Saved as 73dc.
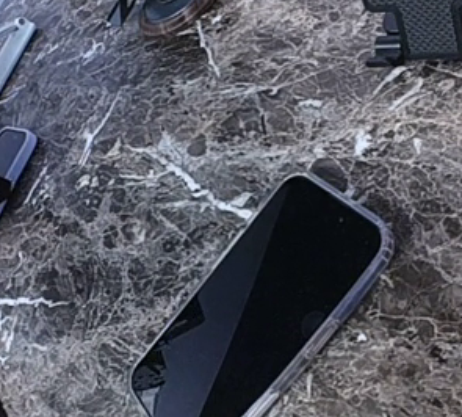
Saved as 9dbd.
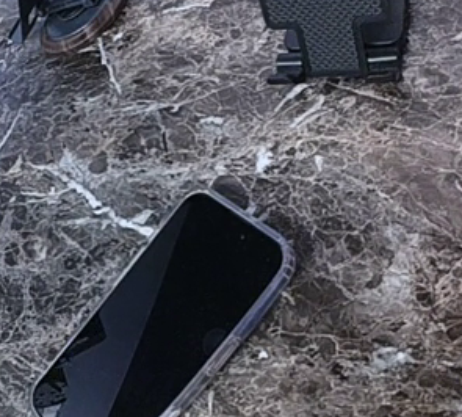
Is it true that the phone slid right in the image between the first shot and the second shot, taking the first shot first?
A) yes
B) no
B
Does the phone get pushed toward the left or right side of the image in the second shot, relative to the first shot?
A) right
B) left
B
